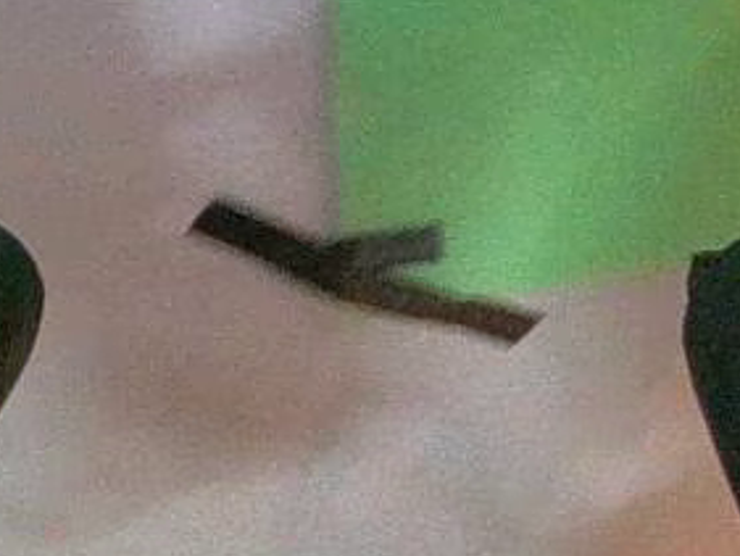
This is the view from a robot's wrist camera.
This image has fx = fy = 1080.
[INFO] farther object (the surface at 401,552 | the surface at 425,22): the surface at 401,552
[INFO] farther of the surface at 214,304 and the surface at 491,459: the surface at 491,459
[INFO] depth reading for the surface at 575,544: 48.7 centimeters
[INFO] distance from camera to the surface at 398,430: 39.2 centimeters
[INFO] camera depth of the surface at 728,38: 28.2 centimeters
